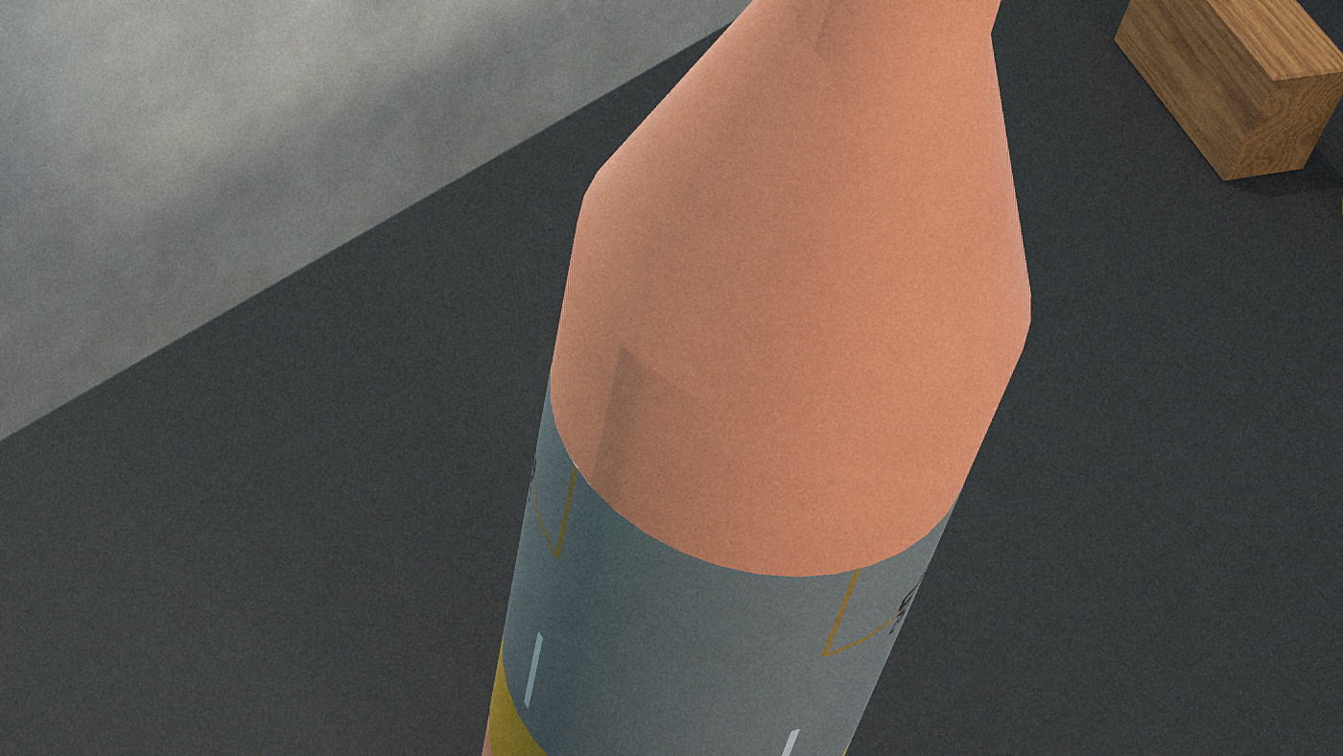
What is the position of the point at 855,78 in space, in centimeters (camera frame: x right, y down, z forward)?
(2.6, -4.2, 27.1)

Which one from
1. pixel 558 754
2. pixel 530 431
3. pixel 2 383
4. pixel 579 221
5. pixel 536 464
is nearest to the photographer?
pixel 579 221

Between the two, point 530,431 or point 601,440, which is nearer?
point 601,440

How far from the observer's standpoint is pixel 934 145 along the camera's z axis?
0.908ft

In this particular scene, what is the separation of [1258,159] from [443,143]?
0.401 meters

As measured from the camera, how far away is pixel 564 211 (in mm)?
589

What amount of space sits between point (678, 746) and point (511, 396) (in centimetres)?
19.3

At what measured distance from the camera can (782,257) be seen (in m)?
0.282

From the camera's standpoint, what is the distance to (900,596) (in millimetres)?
343

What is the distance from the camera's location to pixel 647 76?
25.16 inches

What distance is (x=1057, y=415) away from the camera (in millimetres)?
566

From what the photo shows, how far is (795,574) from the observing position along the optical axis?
31.9 centimetres

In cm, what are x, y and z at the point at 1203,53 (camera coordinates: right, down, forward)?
(17.8, -10.9, 65.0)

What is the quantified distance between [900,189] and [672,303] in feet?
0.128

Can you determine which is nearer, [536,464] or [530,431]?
[536,464]

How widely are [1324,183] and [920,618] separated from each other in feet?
0.835

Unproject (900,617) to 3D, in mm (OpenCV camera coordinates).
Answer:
(42, 44, 355)

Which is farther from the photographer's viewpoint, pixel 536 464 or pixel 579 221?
pixel 536 464

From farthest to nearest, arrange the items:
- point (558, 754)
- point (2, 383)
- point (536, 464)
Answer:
point (2, 383) > point (558, 754) > point (536, 464)

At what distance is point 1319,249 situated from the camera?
637mm

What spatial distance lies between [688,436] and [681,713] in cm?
7.2

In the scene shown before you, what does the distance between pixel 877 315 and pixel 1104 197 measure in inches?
14.63

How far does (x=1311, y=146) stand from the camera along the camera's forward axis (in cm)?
65.5
